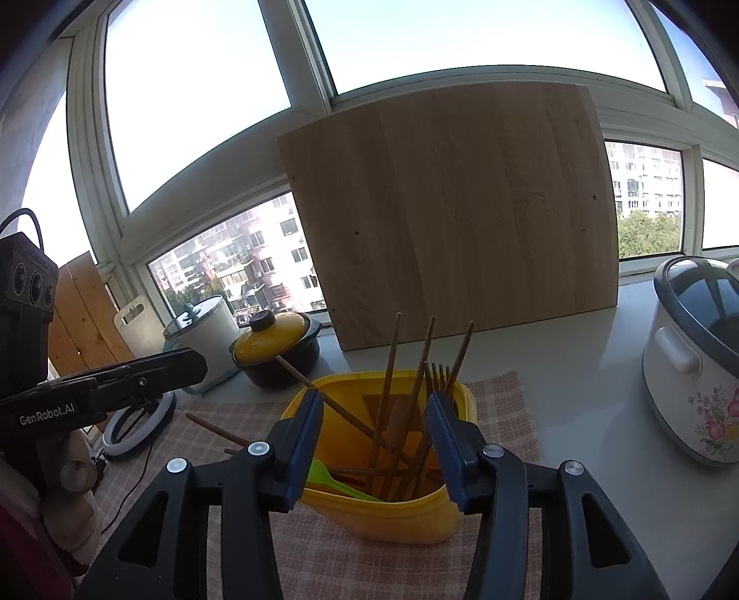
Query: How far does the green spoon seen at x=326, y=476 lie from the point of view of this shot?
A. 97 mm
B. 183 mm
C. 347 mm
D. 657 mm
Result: B
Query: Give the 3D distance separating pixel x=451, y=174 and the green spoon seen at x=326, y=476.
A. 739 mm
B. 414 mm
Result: B
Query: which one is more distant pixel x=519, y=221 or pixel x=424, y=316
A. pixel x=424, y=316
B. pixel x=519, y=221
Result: A
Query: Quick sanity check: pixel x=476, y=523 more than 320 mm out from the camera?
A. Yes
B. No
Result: B
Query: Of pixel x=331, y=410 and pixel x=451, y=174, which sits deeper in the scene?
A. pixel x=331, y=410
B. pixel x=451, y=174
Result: B
